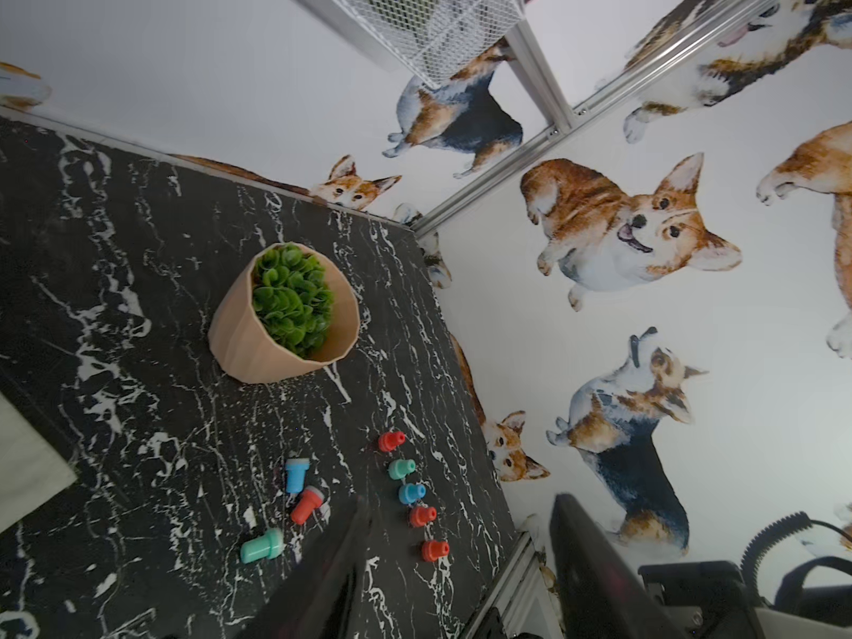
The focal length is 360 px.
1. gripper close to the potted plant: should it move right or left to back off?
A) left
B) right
B)
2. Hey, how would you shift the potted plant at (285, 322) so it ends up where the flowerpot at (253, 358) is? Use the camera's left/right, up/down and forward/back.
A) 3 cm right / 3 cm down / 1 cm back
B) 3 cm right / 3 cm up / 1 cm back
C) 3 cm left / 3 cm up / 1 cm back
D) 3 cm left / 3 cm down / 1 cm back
D)
